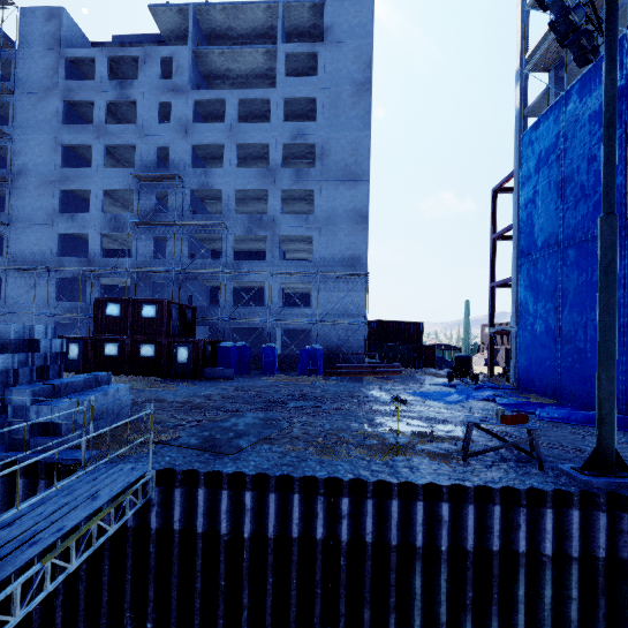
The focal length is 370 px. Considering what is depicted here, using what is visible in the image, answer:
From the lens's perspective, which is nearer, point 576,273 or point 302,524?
point 302,524

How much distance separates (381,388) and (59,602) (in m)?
17.8

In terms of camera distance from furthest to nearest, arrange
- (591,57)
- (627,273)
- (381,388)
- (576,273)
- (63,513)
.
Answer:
(381,388) → (576,273) → (627,273) → (591,57) → (63,513)

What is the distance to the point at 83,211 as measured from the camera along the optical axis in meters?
36.5

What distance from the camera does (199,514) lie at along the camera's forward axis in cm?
740

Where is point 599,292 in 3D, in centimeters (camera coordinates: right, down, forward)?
(626, -45, 853)

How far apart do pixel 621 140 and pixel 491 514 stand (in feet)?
56.0

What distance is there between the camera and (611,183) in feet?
28.2

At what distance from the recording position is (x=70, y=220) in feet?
106

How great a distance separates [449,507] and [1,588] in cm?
977

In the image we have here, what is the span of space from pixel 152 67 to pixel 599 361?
39.6 metres

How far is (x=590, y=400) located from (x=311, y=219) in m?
23.0

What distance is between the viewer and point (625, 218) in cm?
1601

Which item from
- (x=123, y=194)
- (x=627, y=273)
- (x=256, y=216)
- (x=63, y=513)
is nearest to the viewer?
(x=63, y=513)

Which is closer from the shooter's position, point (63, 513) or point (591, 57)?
point (63, 513)

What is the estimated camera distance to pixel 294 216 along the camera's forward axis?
32.2 meters

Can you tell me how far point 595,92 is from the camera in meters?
18.2

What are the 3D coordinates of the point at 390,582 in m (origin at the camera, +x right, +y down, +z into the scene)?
(1.52, 5.44, 7.29)

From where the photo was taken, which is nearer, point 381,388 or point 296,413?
point 296,413

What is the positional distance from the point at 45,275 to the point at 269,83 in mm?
28247

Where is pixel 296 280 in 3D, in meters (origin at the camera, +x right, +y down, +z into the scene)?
(-1.58, -2.79, 31.78)

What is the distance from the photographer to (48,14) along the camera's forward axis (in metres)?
33.7

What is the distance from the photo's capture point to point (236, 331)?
130 ft
